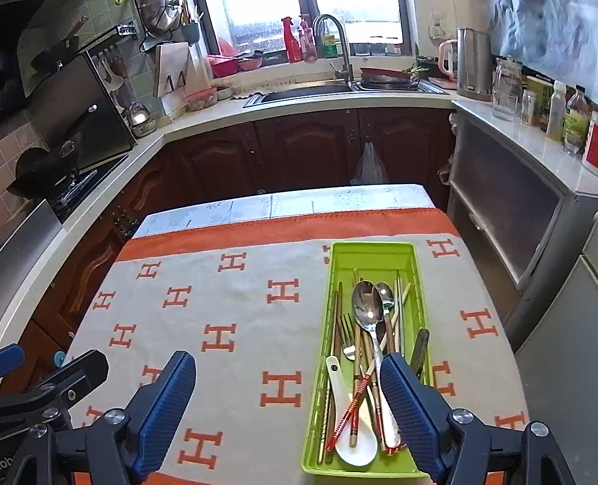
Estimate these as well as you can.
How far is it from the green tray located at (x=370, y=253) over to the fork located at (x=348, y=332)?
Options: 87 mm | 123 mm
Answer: 123 mm
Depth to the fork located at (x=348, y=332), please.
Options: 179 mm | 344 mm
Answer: 344 mm
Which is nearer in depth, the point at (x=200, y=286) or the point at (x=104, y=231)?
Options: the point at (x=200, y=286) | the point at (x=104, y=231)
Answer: the point at (x=200, y=286)
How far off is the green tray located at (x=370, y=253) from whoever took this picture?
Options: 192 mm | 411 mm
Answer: 411 mm
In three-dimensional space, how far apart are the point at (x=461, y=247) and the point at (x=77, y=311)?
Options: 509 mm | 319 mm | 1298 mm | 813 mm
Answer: 813 mm
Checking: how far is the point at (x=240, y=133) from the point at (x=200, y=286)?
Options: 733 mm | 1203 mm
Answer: 733 mm
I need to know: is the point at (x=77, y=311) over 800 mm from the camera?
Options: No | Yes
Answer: No
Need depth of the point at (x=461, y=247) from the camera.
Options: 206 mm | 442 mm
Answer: 442 mm
